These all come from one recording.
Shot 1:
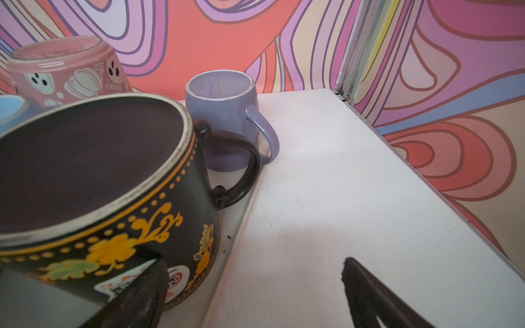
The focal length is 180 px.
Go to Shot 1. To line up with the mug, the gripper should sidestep left.
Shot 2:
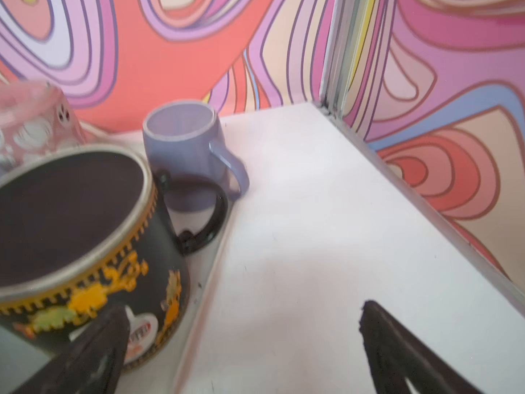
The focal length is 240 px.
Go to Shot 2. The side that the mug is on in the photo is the left.
